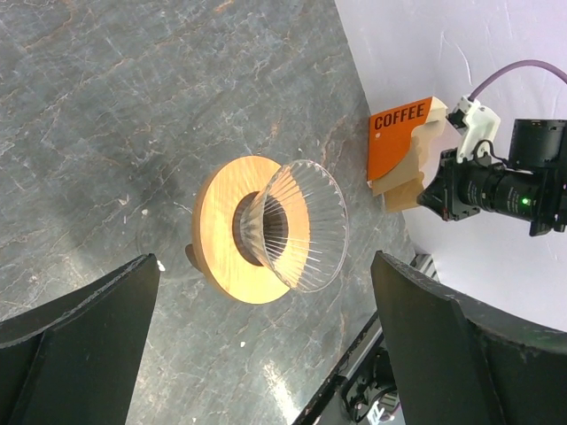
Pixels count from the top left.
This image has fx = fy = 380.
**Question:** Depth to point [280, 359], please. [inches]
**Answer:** approximately 20.3 in

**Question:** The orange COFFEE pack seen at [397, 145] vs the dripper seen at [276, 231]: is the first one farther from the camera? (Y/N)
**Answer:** Y

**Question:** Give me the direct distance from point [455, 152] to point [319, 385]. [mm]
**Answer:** approximately 387 mm

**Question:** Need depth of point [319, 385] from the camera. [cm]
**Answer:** approximately 56.8 cm

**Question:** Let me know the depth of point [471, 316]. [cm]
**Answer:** approximately 8.6 cm

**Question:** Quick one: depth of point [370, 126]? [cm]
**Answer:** approximately 72.4 cm

